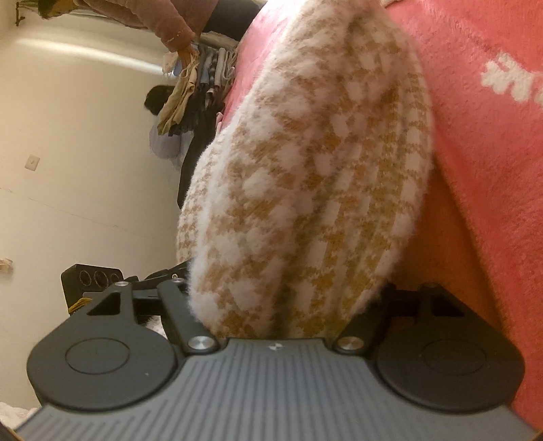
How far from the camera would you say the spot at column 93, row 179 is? 1108 mm
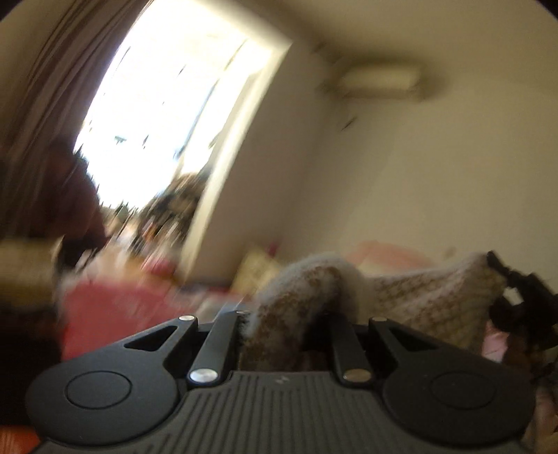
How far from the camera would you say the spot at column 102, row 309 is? 666 mm
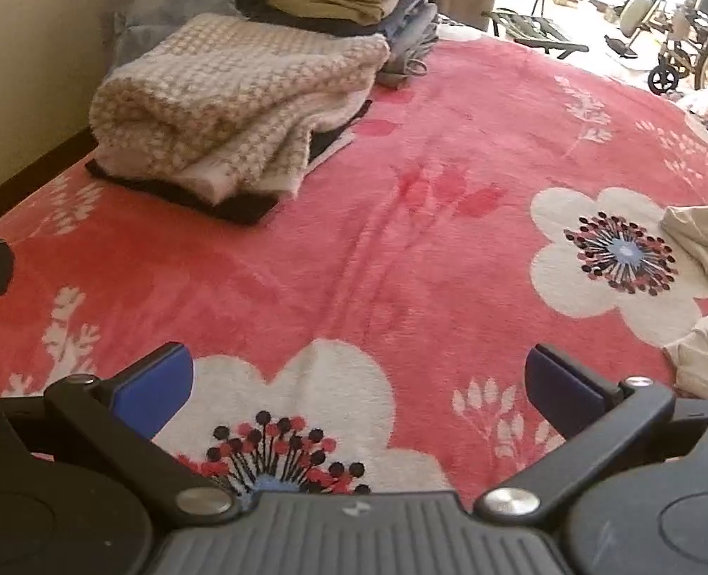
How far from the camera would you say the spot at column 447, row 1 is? 1541 mm
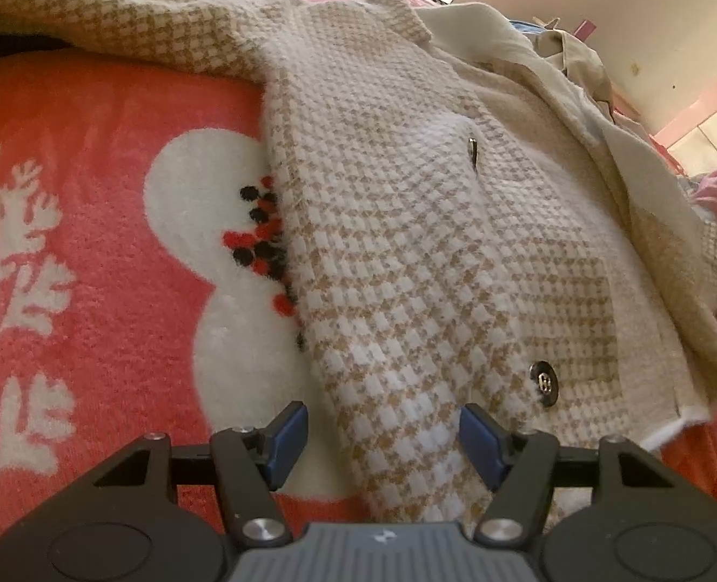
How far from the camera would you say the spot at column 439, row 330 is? 190 mm
